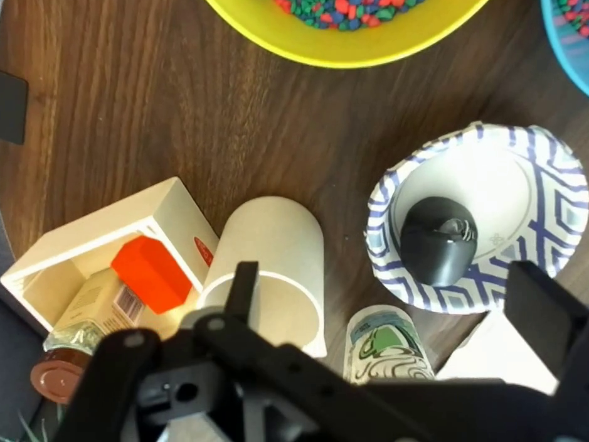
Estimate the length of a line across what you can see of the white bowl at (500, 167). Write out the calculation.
True size ≈ 14.6 cm
Opposite edges: (377, 277), (575, 159)
Size in the image = √((575 − 377)² + (277 − 159)²) = 230 px
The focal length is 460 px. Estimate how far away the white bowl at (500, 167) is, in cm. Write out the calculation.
Distance from the camera = focal length × true size ÷ size in the image = 460 × 14.6 ÷ 230 = 29.2 cm
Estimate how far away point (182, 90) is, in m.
0.312
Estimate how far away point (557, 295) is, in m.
0.130
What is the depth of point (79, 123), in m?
0.327
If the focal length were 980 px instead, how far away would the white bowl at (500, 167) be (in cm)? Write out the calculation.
Distance from the camera = focal length × true size ÷ size in the image = 980 × 14.6 ÷ 230 = 62.2 cm
